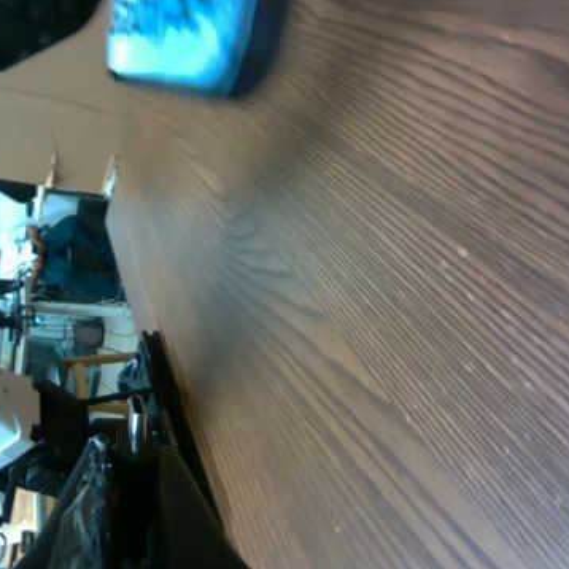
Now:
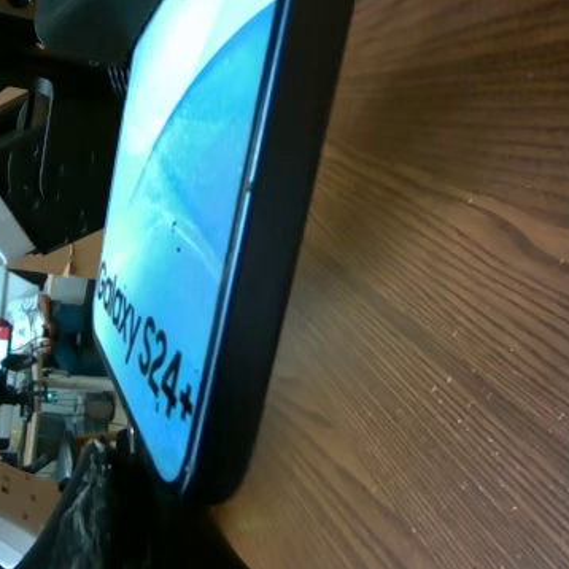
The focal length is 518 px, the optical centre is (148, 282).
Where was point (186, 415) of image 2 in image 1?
moved
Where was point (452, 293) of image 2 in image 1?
[473, 153]
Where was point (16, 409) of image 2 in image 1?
[5, 333]
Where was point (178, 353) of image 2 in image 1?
moved
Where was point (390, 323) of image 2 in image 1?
[396, 198]
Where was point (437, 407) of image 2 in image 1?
[446, 284]
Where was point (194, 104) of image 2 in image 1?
out of view
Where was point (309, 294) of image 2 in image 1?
[305, 179]
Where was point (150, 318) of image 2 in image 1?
moved
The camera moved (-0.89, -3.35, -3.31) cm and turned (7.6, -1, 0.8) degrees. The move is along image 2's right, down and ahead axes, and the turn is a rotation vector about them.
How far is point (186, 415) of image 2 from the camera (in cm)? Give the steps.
In image 1: it moved, so can't triangulate
Depth by eye ≈ 6.4 cm
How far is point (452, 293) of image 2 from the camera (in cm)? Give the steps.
In image 1: (473, 153)
Lens distortion: small
With the camera's turn undone = (473, 153) rotated by (-7.6, 1, -0.8) degrees = (476, 219)
Shift in y = 219 - 293 = -74 px
Pixels from centre = 219 - 282 = -63 px
Depth = (focal length * move down - pixels from centre * move ahead) / shift = (518 * (-3.35) - (-63) * (-3.31)) / (-74) = (-1735.3 - 208.53) / (-74) = -1943.83 / (-74) = 26.3 cm
